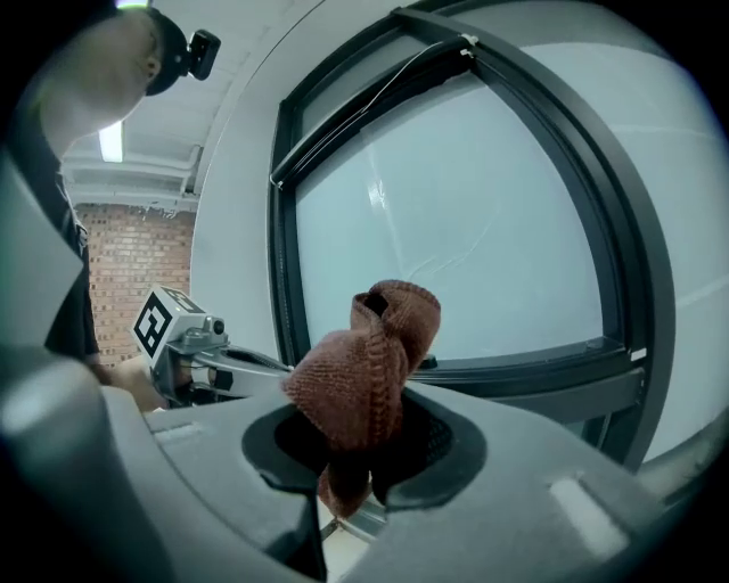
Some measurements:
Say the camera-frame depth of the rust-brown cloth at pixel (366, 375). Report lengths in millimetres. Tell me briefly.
About 61 millimeters from the camera.
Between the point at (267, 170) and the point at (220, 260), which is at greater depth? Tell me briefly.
Looks like the point at (267, 170).
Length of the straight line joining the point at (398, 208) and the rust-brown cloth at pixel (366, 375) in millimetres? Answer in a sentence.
It comes to 426 millimeters.
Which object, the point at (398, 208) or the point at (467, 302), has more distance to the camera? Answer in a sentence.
I think the point at (398, 208).
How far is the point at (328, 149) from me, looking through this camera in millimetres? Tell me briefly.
Somewhere near 526 millimeters.
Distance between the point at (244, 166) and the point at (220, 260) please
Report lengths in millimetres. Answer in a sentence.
I get 477 millimeters.
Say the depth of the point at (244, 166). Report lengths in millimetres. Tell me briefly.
About 588 millimeters from the camera.
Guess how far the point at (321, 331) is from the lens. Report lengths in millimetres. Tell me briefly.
Roughly 576 millimeters from the viewpoint.
